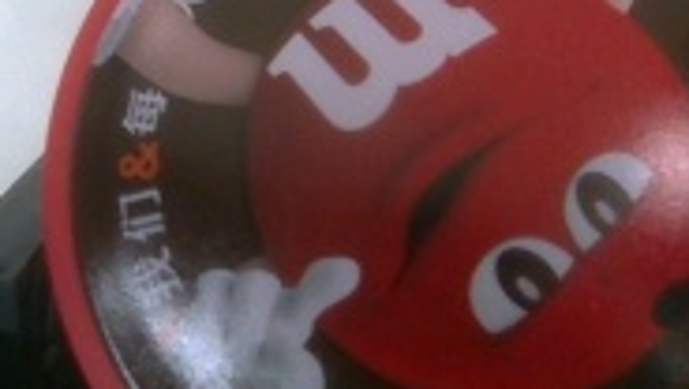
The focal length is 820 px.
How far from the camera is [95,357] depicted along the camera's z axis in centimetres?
6.5

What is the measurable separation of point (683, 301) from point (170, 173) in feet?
0.142

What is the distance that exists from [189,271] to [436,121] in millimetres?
24

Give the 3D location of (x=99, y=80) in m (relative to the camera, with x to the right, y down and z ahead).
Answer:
(-0.021, -0.010, 0.070)

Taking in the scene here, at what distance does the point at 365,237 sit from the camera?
6.7cm

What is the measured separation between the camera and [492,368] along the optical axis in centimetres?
6.6

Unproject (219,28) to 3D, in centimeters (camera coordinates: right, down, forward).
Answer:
(-1.1, -1.5, 7.1)

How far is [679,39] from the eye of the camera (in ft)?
0.233

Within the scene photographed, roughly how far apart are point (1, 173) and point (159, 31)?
0.091m

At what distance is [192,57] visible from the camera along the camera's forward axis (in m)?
0.070

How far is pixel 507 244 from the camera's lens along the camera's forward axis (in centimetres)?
6.7

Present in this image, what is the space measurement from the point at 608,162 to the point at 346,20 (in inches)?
1.01

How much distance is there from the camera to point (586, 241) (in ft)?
0.222

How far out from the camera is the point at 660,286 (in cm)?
6.7

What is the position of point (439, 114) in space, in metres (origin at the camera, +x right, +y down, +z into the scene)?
(0.008, -0.007, 0.069)

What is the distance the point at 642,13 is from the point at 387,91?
0.024 m

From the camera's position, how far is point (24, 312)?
0.231 ft

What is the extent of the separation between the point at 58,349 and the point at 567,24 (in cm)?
5.5
